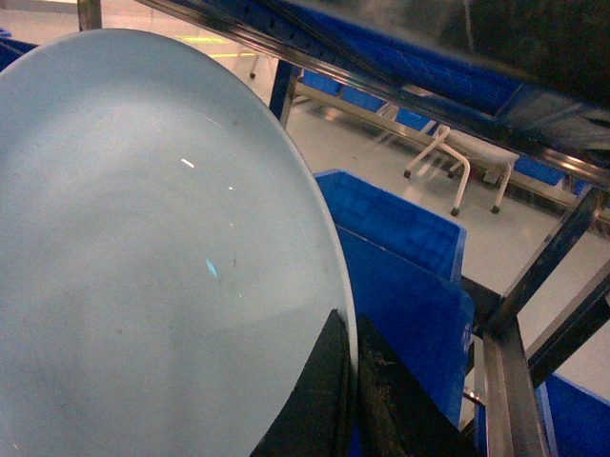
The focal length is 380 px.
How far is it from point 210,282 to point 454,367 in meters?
0.310

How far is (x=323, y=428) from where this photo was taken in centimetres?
6.4

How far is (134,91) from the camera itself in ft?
0.406

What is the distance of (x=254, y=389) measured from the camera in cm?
10.8

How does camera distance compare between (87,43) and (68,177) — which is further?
(68,177)

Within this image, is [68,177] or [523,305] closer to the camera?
[68,177]

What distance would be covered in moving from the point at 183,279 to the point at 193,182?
0.032 m

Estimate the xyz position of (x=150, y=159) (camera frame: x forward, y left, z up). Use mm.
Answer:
(129, 54, 26)

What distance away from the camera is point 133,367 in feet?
0.425

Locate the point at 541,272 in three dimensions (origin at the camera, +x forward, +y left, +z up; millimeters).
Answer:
(776, -474, -74)

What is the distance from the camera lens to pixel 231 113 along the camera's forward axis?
106 millimetres

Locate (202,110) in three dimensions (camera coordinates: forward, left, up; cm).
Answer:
(11.5, 3.2, 3.8)

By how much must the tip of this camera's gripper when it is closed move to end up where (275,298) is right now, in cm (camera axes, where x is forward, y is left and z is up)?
(0.6, 1.9, 0.5)

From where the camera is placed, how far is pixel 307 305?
102 mm

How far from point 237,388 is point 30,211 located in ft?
0.333

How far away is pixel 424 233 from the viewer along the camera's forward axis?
872 mm

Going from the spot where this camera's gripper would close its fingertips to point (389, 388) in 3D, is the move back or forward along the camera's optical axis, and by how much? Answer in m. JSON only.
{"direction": "back", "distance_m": 0.029}

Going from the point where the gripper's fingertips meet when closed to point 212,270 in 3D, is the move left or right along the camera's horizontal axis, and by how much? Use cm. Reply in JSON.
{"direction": "left", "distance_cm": 4.0}

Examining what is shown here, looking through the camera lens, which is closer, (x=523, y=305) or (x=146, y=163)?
(x=146, y=163)

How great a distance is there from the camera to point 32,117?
0.133m

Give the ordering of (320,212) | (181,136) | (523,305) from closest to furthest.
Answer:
(320,212) < (181,136) < (523,305)

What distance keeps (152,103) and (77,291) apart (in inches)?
2.84

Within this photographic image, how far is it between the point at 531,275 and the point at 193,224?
2.749ft

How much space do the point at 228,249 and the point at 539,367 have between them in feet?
2.904

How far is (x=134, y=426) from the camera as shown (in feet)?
0.413

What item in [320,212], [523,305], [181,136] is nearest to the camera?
[320,212]

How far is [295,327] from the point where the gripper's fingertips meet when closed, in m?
0.013
